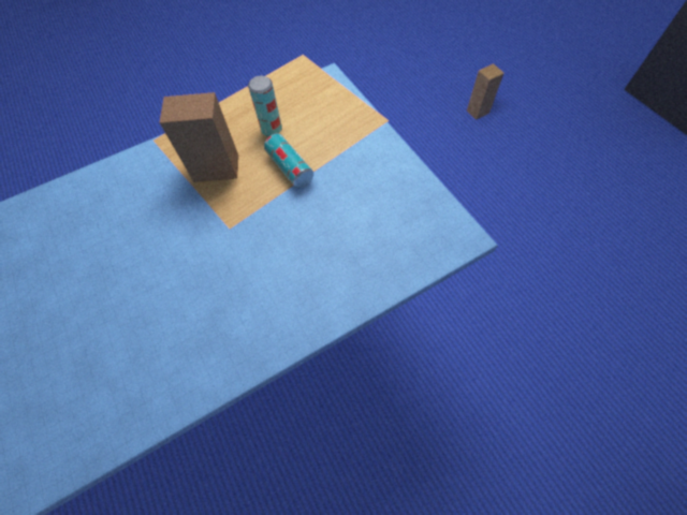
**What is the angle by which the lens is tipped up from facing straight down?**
28 deg.

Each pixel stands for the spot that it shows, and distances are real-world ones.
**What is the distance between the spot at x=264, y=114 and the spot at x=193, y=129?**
18.5 cm.

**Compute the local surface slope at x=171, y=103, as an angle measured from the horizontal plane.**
0 deg.

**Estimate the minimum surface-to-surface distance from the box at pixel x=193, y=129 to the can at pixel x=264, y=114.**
7.9 cm.

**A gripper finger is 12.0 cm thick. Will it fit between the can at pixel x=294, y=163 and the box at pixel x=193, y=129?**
No.

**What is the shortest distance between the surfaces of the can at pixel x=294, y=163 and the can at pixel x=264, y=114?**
3.7 cm.

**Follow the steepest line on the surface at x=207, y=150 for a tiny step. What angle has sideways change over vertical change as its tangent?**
0 deg.

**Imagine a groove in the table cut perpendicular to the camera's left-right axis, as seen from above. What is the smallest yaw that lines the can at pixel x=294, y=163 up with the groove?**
32 deg.

